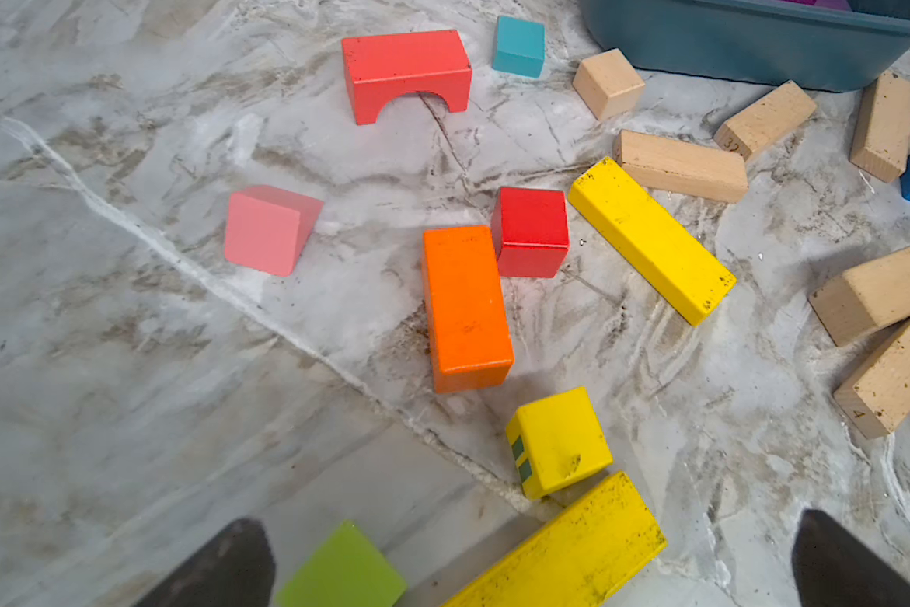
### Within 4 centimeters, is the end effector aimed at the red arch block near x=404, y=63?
no

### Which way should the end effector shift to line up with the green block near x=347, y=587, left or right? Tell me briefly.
I'd say left.

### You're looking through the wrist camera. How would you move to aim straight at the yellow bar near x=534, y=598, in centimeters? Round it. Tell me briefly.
0 centimeters left and 9 centimeters down, roughly.

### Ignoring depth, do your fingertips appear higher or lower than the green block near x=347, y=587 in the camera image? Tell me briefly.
The fingertips are higher in the camera image.

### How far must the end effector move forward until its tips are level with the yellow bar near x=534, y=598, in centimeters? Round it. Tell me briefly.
That'd be 4 centimeters.

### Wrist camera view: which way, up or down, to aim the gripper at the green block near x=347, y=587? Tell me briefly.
Down, in the image.

